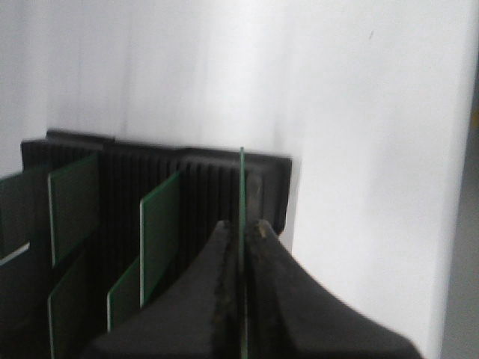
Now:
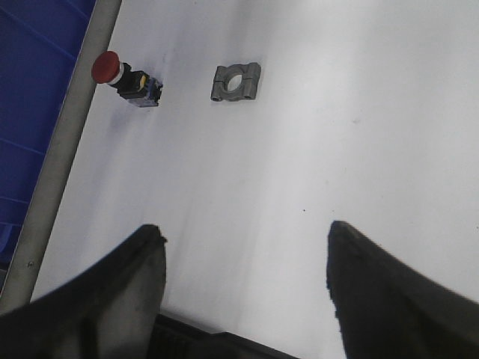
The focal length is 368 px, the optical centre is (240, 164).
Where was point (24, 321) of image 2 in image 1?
on the gripper
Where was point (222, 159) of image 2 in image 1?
out of view
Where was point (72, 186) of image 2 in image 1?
out of view
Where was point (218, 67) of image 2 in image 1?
out of view
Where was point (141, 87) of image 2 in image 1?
out of view
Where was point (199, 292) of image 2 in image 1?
[157, 113]
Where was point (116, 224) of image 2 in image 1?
[53, 61]
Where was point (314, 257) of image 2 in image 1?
[273, 51]
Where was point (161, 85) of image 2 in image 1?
out of view
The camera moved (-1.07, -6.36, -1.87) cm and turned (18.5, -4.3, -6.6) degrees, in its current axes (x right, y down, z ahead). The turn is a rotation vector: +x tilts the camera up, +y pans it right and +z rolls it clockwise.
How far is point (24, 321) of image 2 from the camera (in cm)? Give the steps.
In image 1: it moves with the camera, so can't triangulate
Depth ≈ 6.3 cm
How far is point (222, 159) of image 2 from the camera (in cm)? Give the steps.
In image 1: out of view, so can't triangulate
Depth ≈ 36.8 cm
